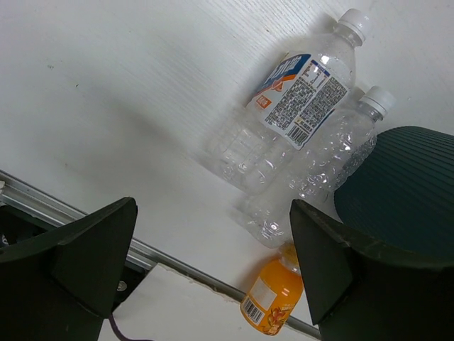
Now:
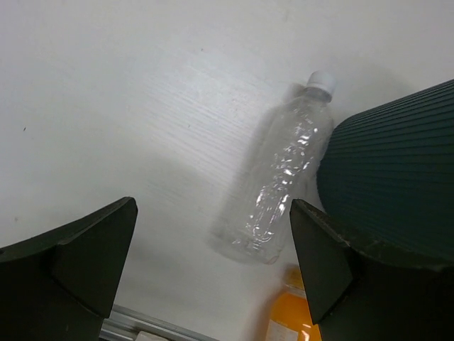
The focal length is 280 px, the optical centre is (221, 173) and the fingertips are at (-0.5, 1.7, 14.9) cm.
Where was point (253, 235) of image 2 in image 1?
[264, 223]
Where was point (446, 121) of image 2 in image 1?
out of view
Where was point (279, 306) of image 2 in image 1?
[268, 270]
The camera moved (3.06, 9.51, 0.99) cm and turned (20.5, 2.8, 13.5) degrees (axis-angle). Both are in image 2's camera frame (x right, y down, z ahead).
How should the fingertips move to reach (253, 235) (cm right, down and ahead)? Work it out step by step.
Match in image 1: (264, 223)
Lens distortion: small
With the camera's turn undone = (264, 223) rotated by (-20.5, -2.8, -13.5) degrees = (280, 325)
Parallax in y = 325 − 235 = 90 px
Pixels from centre = 325 − 173 = 152 px
Depth = (focal length × move down − pixels from centre × move ahead) ÷ parallax = (280 × 9.51 − 152 × 0.99) ÷ 90 = (2662.8 − 150.48) ÷ 90 = 2512.32 ÷ 90 = 27.9 cm
Right of the camera = (x − centre x) × depth ÷ focal length = (253 − 221) × 27.9 ÷ 280 = 3.2 cm
Down from the camera = (y − centre y) × depth ÷ focal length = (235 − 173) × 27.9 ÷ 280 = 6.2 cm
From the fingertips = (right, down, depth) − fingertips = (3.2, 6.2, 27.9) − (-0.5, 1.7, 14.9) = (3.7, 4.5, 13.0) cm
If I closed now, would that point be between the fingertips? no
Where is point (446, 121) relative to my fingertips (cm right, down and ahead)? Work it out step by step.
Match in image 1: out of view, so can't triangulate
Depth by eye ≈ 17.4 cm
Right of the camera ≈ 14.2 cm
Down from the camera ≈ -3.3 cm
From the fingertips = (right, down, depth) − fingertips = (14.2, -3.3, 17.4) − (-0.5, 1.7, 14.9) = (14.7, -5.0, 2.5) cm
If I closed now, would that point be between the fingertips? no
